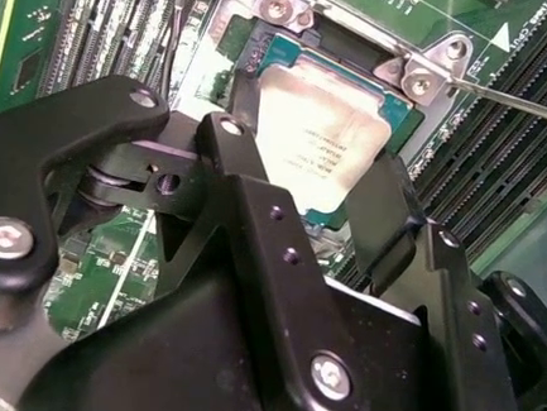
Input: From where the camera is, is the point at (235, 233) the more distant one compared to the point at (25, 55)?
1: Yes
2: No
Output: 2
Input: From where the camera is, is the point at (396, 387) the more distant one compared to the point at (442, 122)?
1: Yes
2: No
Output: 2
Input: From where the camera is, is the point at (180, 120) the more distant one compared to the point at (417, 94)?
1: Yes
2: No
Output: 2
